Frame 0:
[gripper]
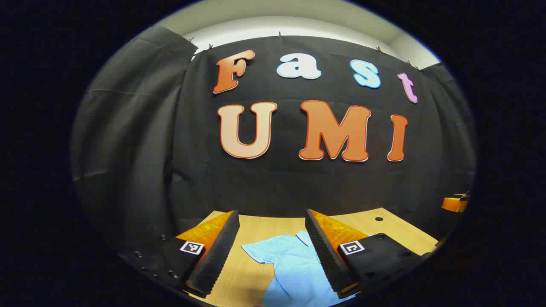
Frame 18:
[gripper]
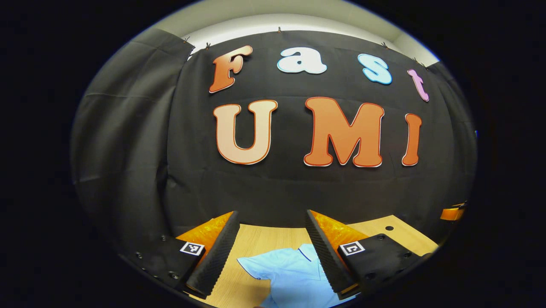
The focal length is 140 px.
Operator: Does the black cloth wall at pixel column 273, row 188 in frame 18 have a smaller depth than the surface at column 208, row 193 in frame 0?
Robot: yes
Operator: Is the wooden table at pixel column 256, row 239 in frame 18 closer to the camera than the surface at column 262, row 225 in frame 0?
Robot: yes
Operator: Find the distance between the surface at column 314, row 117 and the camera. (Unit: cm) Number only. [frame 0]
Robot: 60.3
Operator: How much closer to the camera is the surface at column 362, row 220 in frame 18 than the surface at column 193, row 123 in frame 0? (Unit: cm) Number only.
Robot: 14.0
